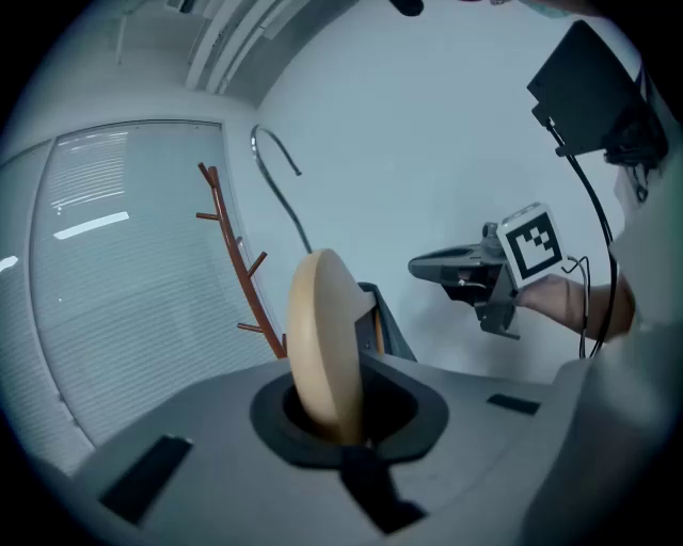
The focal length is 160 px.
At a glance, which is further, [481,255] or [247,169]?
[247,169]

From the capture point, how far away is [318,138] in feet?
1.68

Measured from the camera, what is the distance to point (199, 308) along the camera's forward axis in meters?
0.53

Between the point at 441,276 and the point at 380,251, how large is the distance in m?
0.30

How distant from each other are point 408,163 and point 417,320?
0.46m

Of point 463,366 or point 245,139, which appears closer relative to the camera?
point 463,366

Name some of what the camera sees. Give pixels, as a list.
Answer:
- rack (240,268)

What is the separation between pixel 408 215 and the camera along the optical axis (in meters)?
0.42

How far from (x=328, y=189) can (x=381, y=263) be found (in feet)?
1.05

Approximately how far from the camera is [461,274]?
177mm

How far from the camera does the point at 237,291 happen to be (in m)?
0.69

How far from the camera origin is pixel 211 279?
0.60m

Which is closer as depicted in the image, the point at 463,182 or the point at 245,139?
the point at 463,182

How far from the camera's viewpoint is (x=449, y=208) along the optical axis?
360mm

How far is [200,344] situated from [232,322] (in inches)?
6.87

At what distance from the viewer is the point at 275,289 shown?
744mm

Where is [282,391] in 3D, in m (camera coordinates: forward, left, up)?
(0.057, 0.025, -0.050)

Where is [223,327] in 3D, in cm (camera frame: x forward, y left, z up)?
(60.6, 53.4, -24.3)
